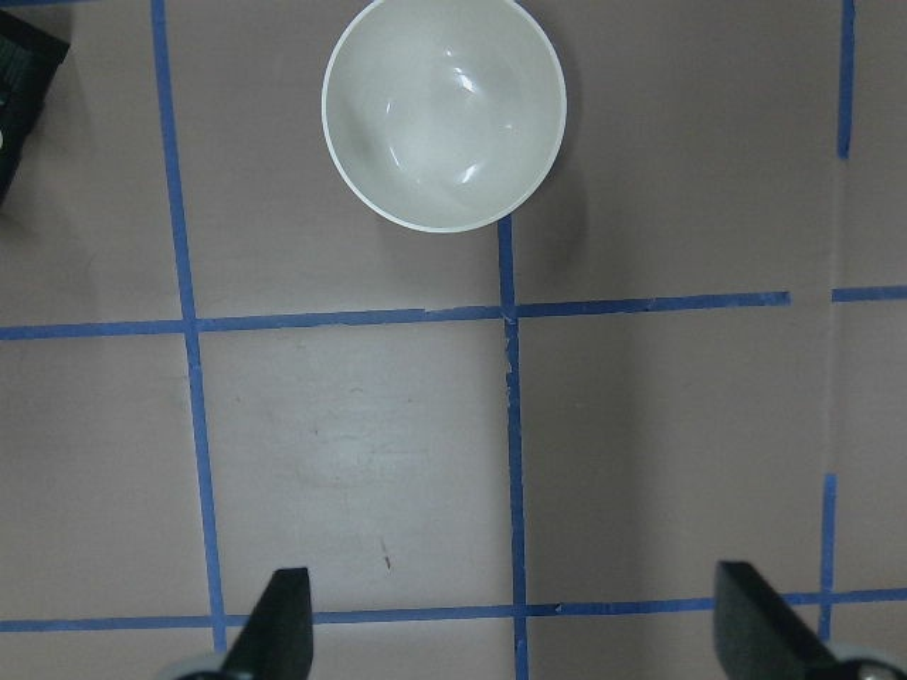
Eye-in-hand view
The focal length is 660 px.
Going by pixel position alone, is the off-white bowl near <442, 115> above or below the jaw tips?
The off-white bowl near <442, 115> appears above the jaw tips in the photo.
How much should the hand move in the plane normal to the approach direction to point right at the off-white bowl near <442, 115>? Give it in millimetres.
Go 25 millimetres to the left and 182 millimetres up.
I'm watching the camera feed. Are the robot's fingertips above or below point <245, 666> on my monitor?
In the picture, the robot's fingertips are above point <245, 666>.
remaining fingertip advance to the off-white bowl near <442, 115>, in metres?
Something like 0.327 metres.
